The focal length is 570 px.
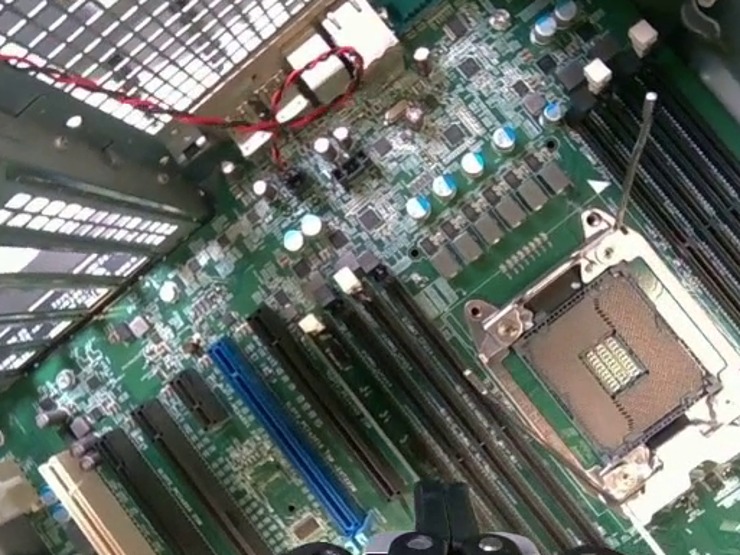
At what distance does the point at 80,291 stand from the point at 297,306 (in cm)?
8.1

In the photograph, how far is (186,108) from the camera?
0.196m

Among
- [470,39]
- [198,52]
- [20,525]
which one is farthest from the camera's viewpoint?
[20,525]

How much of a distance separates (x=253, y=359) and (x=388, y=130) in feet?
0.351

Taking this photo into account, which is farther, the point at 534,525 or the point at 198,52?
the point at 534,525

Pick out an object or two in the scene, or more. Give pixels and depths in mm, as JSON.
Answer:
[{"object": "open processor socket", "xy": [615, 363], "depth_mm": 211}]

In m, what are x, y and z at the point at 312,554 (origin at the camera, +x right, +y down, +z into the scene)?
(-0.010, 0.049, 0.100)

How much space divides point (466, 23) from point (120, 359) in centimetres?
19.6

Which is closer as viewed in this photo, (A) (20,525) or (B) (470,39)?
(B) (470,39)

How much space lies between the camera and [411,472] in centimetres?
21.9

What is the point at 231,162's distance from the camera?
0.728 ft

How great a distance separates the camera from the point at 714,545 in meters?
0.205

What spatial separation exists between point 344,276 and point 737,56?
15.6cm

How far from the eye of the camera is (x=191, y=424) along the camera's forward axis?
236mm

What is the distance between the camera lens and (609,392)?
210mm

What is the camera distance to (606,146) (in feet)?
0.681

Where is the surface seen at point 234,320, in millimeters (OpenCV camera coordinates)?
(-55, 18, 233)

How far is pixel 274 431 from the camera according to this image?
0.718 feet
